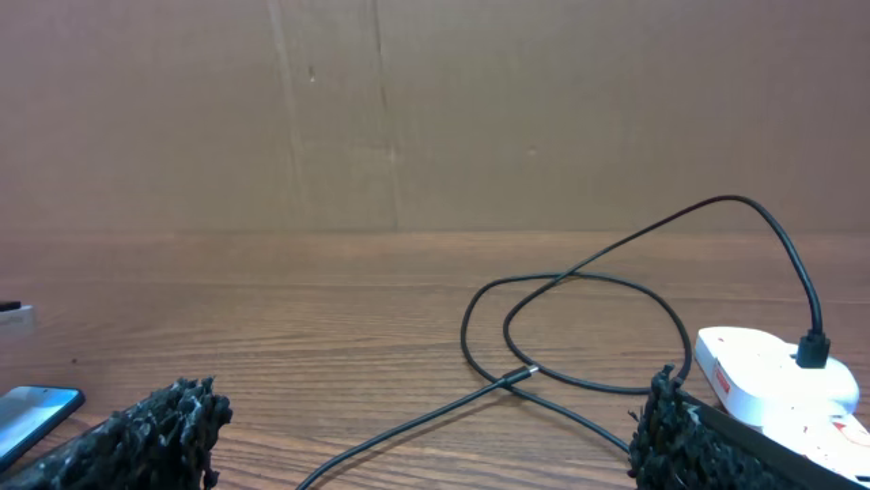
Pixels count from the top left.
How far must you still advance to be level with the phone @ (37, 407)? Measure in mm.
199 mm
How far must you still advance to be level with the connector @ (813, 347)? Measure in mm.
143 mm
Lateral offset, tool tip to the phone @ (37, 407)? Measure in mm.
Left 328 mm
Which direction, up or down in its own view, must the hand go to point right at the phone @ (37, 407)?
Down
Which direction, left or right, aligns the end effector with the connector @ (813, 347)?
Right
